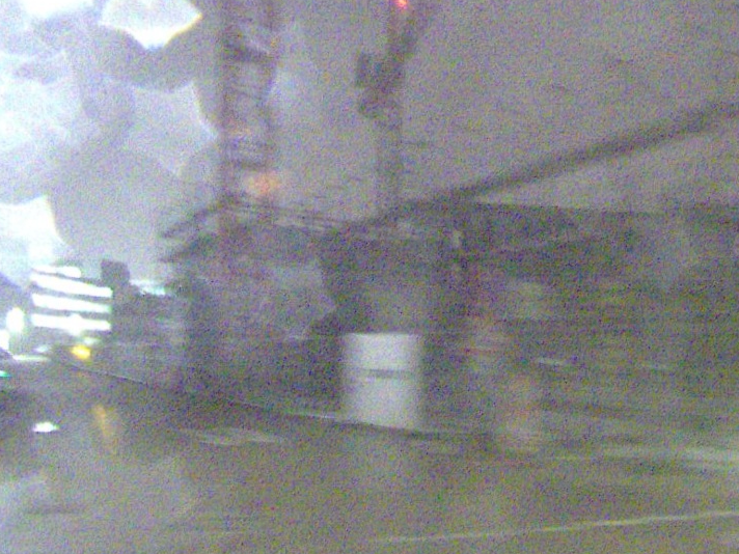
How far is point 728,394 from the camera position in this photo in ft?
69.9

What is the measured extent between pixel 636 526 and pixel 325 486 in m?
4.29

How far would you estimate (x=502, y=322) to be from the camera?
657 inches

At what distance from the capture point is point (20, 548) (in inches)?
349

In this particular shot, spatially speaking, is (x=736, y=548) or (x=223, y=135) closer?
(x=736, y=548)

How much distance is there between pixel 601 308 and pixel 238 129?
24.8 m

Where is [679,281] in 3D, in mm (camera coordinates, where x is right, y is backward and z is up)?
(7694, -24667, -47)

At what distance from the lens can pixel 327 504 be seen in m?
10.6

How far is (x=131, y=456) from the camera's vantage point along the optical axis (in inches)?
643

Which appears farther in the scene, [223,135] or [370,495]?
[223,135]

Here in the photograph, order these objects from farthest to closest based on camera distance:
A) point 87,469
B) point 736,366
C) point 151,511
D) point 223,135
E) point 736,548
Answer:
point 223,135 → point 736,366 → point 87,469 → point 151,511 → point 736,548

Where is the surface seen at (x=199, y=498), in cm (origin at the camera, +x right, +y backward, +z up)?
(-172, -1108, -223)

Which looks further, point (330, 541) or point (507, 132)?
point (507, 132)

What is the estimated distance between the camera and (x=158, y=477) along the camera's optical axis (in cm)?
1336

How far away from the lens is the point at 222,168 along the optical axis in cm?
4521

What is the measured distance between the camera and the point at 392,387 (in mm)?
19898

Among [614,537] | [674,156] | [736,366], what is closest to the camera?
[614,537]

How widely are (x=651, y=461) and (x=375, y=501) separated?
15.3 ft

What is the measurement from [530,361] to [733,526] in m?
6.26

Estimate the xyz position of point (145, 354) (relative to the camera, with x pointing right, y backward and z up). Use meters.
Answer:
(-9.43, -47.30, -3.32)

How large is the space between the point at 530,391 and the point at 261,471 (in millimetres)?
3968

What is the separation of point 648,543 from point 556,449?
7269 mm

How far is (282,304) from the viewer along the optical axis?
45.8 metres
